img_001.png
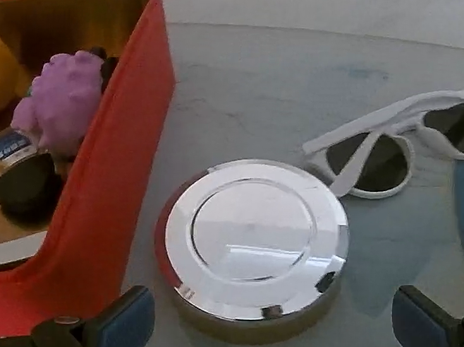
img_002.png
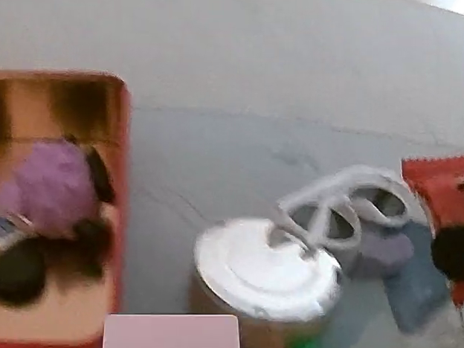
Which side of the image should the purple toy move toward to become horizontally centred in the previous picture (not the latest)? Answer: Right
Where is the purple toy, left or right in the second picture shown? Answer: Left
